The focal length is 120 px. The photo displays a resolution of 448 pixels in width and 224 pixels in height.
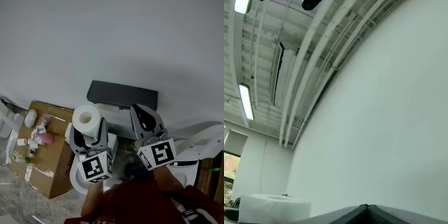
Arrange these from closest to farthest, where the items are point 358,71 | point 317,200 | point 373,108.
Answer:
point 373,108 < point 317,200 < point 358,71

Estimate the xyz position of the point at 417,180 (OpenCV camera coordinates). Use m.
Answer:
(0.147, 0.122, 0.160)

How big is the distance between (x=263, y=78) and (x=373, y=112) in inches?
110.09

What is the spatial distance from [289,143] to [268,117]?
1081mm

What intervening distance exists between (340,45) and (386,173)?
5.620 ft

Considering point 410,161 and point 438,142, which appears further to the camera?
point 410,161

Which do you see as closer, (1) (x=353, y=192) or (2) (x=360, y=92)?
(1) (x=353, y=192)

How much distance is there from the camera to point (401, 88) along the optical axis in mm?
336

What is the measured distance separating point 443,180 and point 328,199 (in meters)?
0.487

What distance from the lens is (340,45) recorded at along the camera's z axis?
1.596 m

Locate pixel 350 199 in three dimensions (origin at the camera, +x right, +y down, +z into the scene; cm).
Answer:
(3.4, 27.6, 31.7)

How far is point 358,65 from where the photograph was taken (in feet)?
3.155

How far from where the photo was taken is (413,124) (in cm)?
23.6

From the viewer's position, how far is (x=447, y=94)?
18.5 centimetres

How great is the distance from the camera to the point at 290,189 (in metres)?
2.177

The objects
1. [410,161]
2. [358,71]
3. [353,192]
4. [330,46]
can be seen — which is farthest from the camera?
[330,46]

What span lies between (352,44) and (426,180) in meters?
1.829

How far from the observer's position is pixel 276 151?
391.3 cm

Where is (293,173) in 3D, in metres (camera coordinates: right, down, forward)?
(-0.875, 1.150, 2.164)

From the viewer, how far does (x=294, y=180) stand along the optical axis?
1820 millimetres

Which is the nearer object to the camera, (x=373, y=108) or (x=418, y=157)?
(x=418, y=157)

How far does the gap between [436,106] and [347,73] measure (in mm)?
1071

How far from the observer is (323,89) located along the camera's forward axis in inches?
86.08
